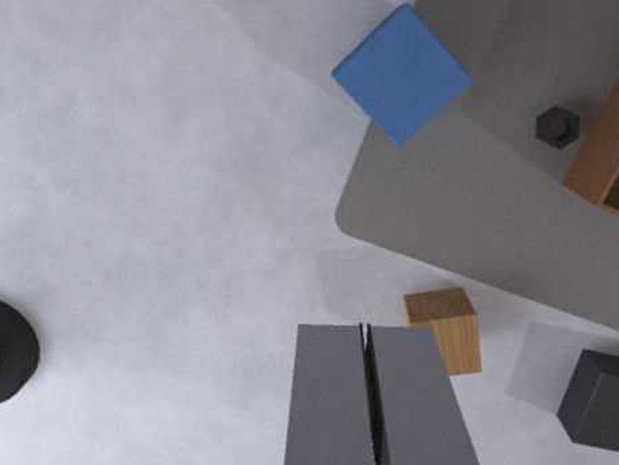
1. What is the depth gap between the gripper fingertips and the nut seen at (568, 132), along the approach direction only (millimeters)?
Looks like 293 millimeters.
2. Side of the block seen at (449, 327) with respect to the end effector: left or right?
The answer is right.
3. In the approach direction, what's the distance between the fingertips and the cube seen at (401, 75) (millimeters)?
About 241 millimeters along the axis.
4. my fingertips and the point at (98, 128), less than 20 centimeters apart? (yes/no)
no
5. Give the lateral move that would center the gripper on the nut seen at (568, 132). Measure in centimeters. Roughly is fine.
16 centimeters to the right, roughly.
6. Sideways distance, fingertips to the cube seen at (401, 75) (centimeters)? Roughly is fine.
Approximately 4 centimeters to the right.
